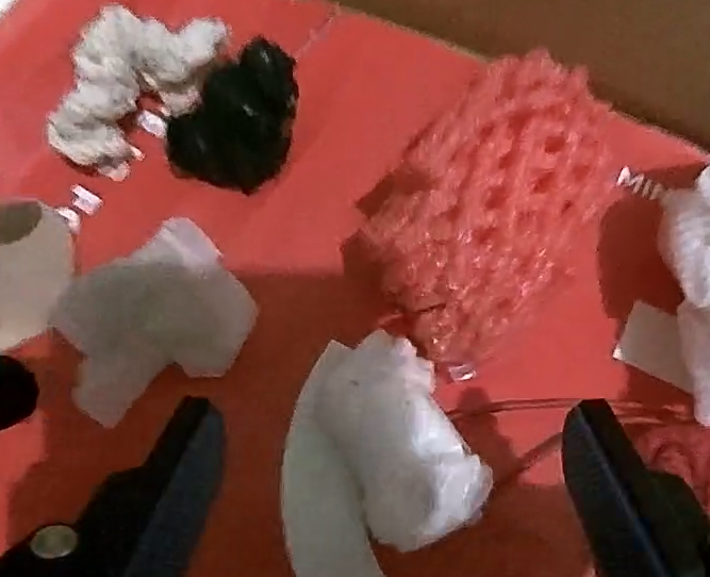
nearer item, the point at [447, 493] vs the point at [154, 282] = The point at [447, 493]
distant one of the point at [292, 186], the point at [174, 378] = The point at [292, 186]
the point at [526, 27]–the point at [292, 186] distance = 3.7 inches
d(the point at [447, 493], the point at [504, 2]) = 6.2 inches
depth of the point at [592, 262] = 7.4 inches
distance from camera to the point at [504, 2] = 7.9 inches
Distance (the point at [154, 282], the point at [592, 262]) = 5.0 inches
